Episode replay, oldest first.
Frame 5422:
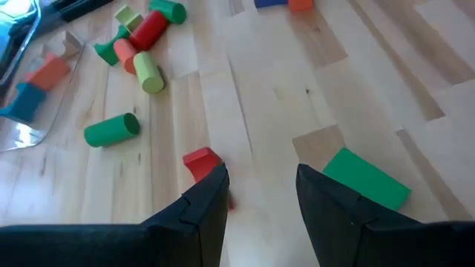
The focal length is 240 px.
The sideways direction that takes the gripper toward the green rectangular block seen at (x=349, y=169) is right.
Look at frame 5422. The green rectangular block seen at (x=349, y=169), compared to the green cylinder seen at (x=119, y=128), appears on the right side in the image.
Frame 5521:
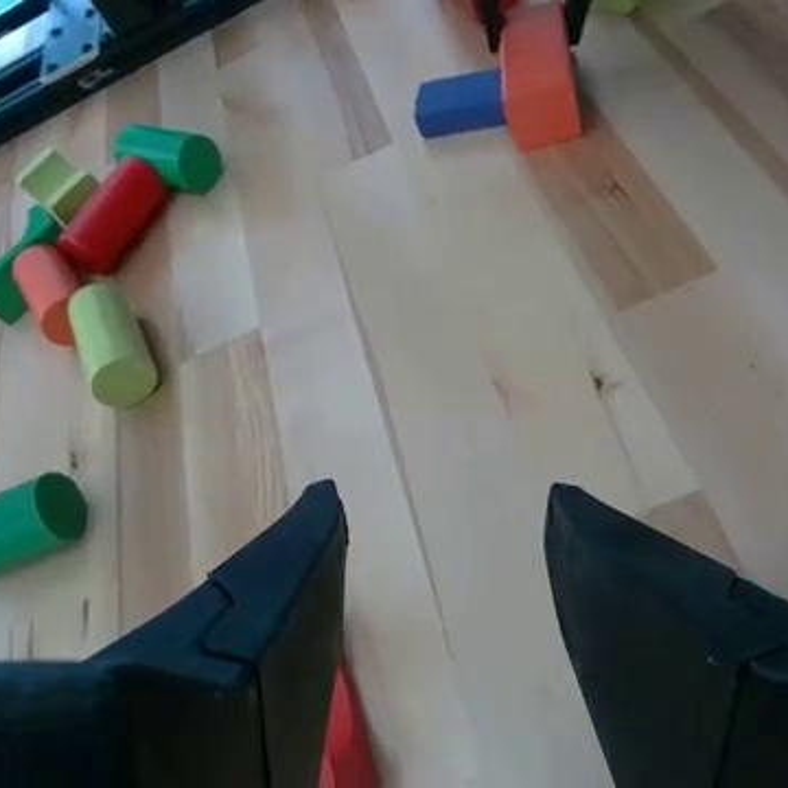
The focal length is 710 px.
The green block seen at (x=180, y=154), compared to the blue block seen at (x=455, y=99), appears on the left side in the image.
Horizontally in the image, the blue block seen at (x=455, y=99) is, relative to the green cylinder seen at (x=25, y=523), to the right.
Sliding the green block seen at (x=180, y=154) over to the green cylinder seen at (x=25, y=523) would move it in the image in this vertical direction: down.
